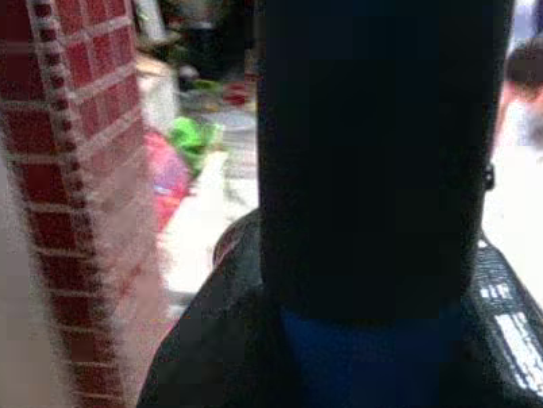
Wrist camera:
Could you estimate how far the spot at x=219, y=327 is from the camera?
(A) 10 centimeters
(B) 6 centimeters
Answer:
B
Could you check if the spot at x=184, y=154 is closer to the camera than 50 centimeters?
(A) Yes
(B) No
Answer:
B
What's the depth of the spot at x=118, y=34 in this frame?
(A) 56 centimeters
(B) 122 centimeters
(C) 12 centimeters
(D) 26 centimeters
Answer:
A
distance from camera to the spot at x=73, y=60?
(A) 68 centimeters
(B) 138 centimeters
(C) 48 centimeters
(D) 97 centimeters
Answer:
C
